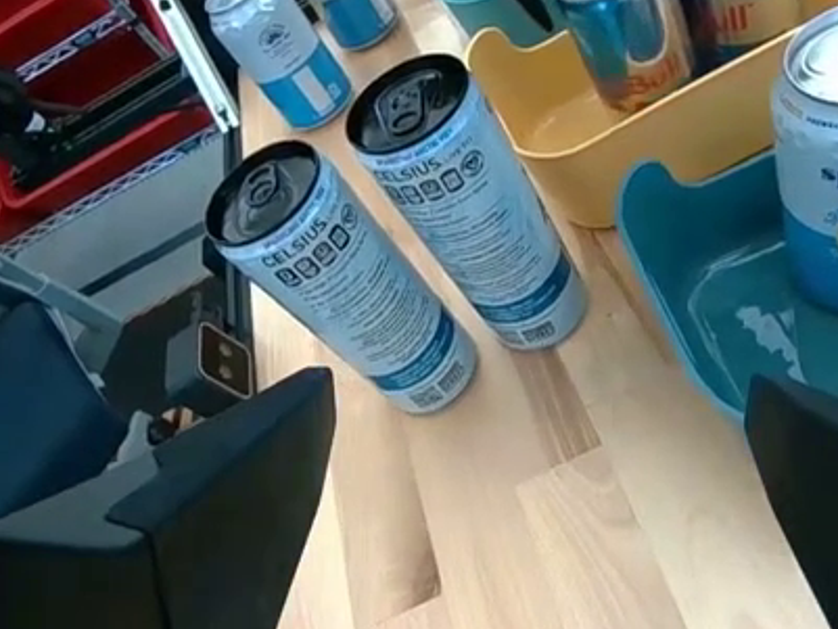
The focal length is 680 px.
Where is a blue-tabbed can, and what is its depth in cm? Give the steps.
Position in the image: (260, 26)
Opposite edges: (248, 73), (310, 23)
Apparent span = √((310 - 248)² + (73 - 23)²) = 80 px
Actual span ≈ 6.2 cm
Distance = focal length × actual span / apparent span = 680 × 6.2 / 80 = 52.7 cm
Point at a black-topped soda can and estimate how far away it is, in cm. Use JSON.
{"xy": [427, 136], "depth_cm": 24.8}
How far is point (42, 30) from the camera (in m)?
1.481
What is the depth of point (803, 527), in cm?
9.1
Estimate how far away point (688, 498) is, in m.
0.288
